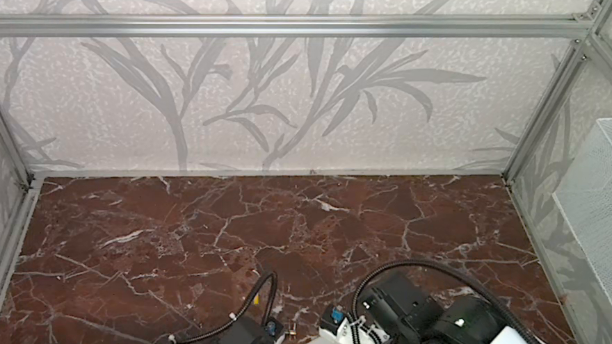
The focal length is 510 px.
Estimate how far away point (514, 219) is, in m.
1.174
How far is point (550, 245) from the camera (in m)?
1.157
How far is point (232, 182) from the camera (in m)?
1.237
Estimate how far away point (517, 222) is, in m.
1.171
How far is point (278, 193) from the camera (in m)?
1.218
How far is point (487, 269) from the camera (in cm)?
107.7
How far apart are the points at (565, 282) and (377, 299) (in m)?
0.709
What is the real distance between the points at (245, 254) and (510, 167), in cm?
70.2
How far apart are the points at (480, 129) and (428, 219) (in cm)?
25.7
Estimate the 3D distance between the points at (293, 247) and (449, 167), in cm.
49.1
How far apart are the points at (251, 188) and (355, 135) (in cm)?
27.8
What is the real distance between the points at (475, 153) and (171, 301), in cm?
81.8
